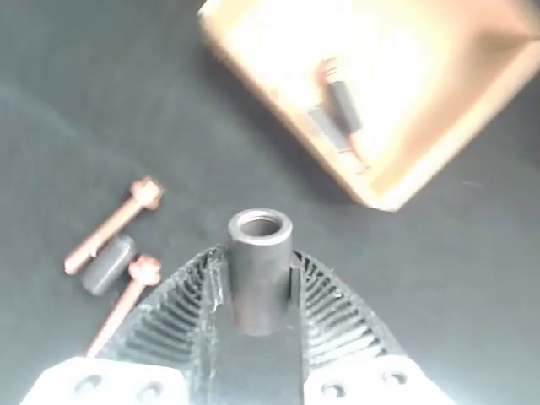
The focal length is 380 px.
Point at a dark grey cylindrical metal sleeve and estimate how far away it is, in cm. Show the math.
Location: (260, 291)
Edge pixels: (260, 208), (260, 336)
Span in the image = 336 - 208 = 128 px
True span ≈ 4.2 cm
Depth = focal length × true span / span in the image = 380 × 4.2 / 128 = 12.5 cm
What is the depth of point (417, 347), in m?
0.285
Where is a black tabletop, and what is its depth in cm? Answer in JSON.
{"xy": [85, 84], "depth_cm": 25.2}
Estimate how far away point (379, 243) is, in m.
0.279
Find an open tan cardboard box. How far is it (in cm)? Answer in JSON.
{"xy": [460, 118], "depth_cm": 24.0}
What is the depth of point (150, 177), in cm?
25.8
